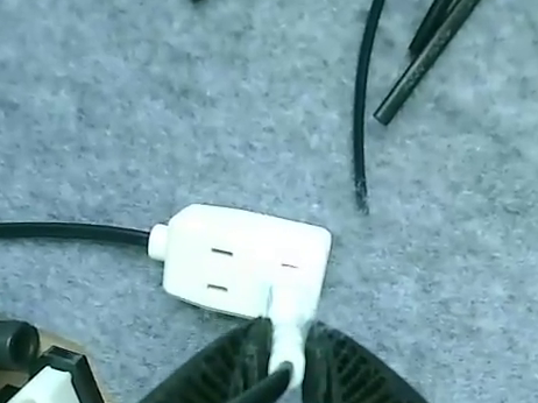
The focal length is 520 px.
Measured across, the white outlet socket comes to 3.3 cm.
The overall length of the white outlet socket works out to 5.7 cm.
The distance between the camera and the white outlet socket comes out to 16.1 cm.
